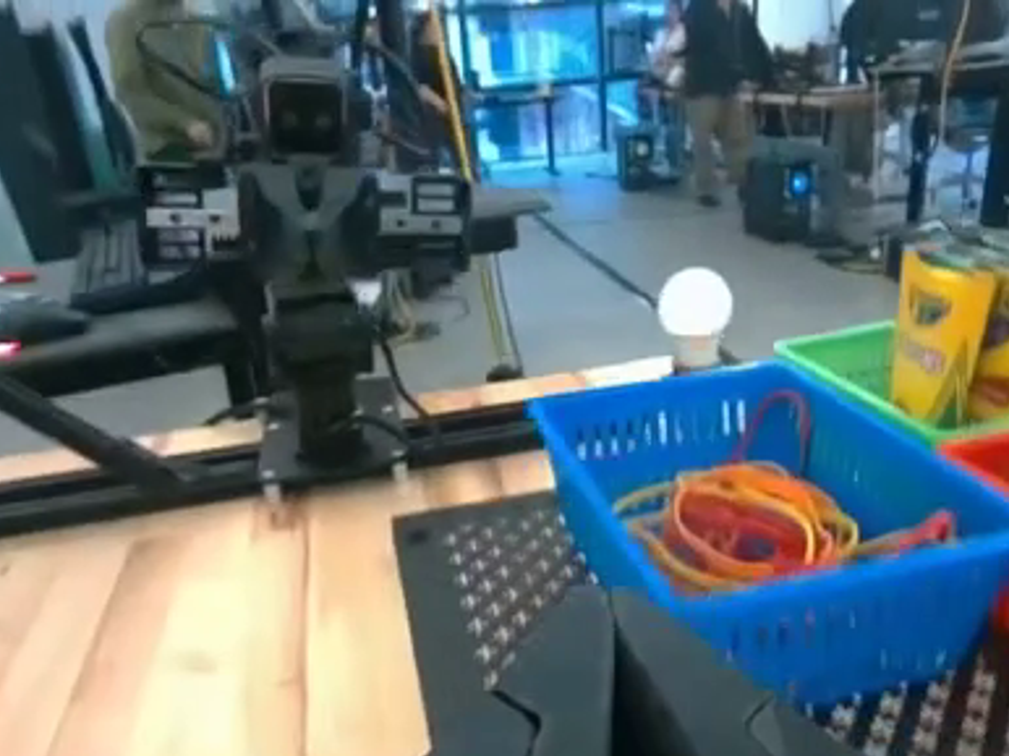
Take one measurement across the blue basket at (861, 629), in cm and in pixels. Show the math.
Actual size ≈ 16.7 cm
Edge pixels: (574, 395), (972, 645)
Size in the image = √((972 - 574)² + (645 - 395)²) = 470 px
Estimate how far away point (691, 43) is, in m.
4.79
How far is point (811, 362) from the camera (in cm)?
38.0
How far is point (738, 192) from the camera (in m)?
5.09
